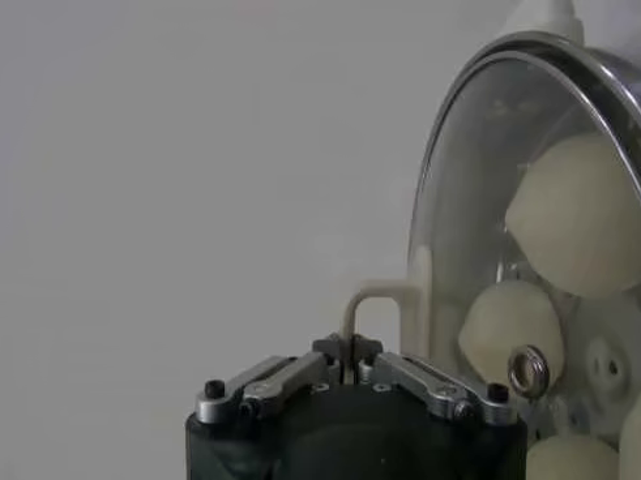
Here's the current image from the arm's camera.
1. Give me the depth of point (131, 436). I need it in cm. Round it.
about 53 cm
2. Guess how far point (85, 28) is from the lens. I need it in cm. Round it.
about 55 cm
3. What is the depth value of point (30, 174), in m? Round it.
about 0.54 m
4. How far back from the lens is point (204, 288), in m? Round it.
about 0.55 m
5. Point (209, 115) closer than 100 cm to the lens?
yes
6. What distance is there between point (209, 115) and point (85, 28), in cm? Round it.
about 19 cm
